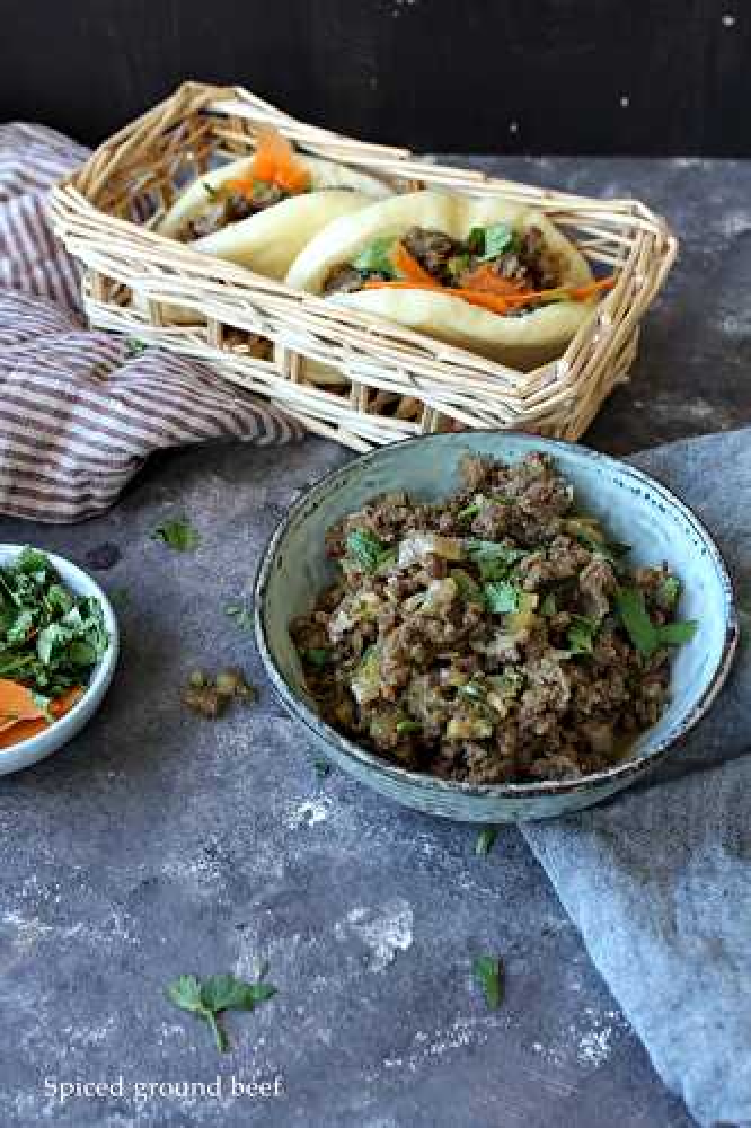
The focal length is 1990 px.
What is the longest measurement of the wicker basket near <319, 328>? A rough figure will do. Spell it out.
twenty-four centimetres
How far do you reckon the parsley sprig near <217, 998> is from the ceramic bowl near <431, 481>? A rough figure will do. Spell it out.
twenty centimetres
Exceeds 20 centimetres in width: the ceramic bowl near <431, 481>? Yes or no?
no
In the real world, how wide is the bowl of ground beef near <495, 621>? A rough figure will do. Spell it out.
sixteen centimetres
